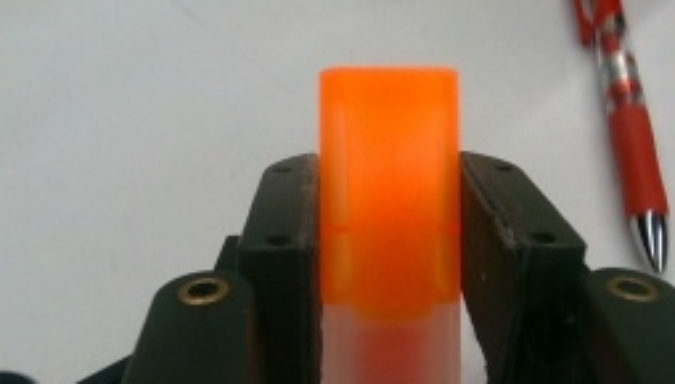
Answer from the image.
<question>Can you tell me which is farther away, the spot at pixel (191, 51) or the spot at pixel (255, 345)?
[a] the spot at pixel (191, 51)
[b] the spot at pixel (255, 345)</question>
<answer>[a]</answer>
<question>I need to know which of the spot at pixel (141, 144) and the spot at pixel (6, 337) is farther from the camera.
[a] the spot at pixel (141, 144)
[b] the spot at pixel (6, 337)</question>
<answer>[a]</answer>
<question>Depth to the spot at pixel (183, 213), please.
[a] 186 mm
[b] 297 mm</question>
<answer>[a]</answer>
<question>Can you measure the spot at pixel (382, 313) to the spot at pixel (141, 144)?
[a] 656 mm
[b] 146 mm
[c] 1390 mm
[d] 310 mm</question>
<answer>[b]</answer>
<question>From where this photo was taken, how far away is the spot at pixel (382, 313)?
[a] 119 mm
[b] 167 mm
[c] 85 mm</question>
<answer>[c]</answer>
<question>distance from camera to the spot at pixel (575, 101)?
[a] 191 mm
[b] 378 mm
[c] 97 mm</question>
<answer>[a]</answer>
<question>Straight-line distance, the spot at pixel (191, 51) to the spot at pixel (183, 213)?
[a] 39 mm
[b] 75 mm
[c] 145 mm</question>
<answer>[b]</answer>
